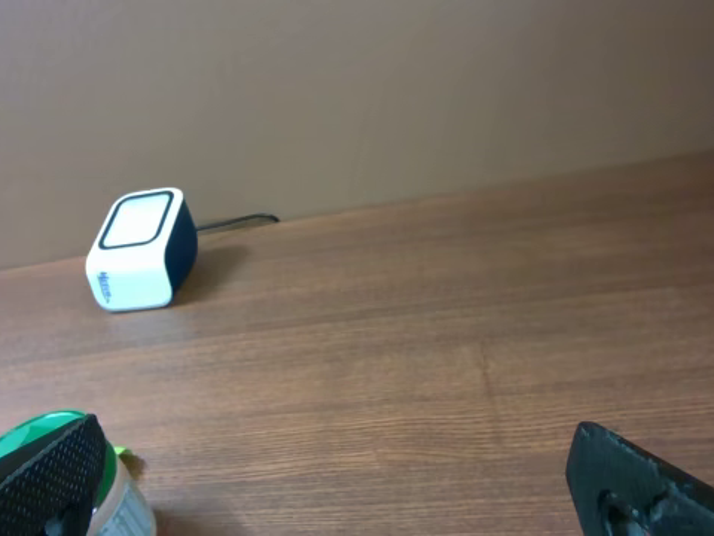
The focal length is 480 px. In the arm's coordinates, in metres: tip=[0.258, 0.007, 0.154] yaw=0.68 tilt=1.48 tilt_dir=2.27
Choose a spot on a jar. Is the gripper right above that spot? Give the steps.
Jar: at (127, 506)
Where the gripper would land: below the picture
Offset right in the picture ≈ -0.123 m
Offset up in the picture ≈ 0.074 m
Picture right, in the arm's axes = (cos(yaw), sin(yaw)) = (cos(0.68), sin(0.68)) = (0.778, 0.629)
Picture up, in the arm's axes = (-sin(yaw), cos(yaw)) = (-0.629, 0.778)
Move = offset right · picture right + offset up · picture up = -0.123 · (0.778, 0.629) + 0.074 · (-0.629, 0.778) = (-0.142, -0.020) m
Goal = tip + move = (0.258, 0.007) + (-0.142, -0.020) = (0.116, -0.013) m
Distance to move = √((-0.142)² + (-0.020)²) = 0.143 m
Lined up (within 0.02 m)? 0.143 ≥ 0.02, so no
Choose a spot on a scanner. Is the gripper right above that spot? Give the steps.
Scanner: at (142, 249)
Where the gripper would land: below the picture
Offset right in the picture ≈ -0.223 m
Offset up in the picture ≈ 0.359 m
Picture right, in the arm's axes = (cos(yaw), sin(yaw)) = (cos(0.68), sin(0.68)) = (0.778, 0.629)
Picture up, in the arm's axes = (-sin(yaw), cos(yaw)) = (-0.629, 0.778)
Move = offset right · picture right + offset up · picture up = -0.223 · (0.778, 0.629) + 0.359 · (-0.629, 0.778) = (-0.399, 0.139) m
Goal = tip + move = (0.258, 0.007) + (-0.399, 0.139) = (-0.141, 0.146) m
Distance to move = √((-0.399)² + 0.139²) = 0.423 m
Lined up (within 0.02 m)? 0.423 ≥ 0.02, so no
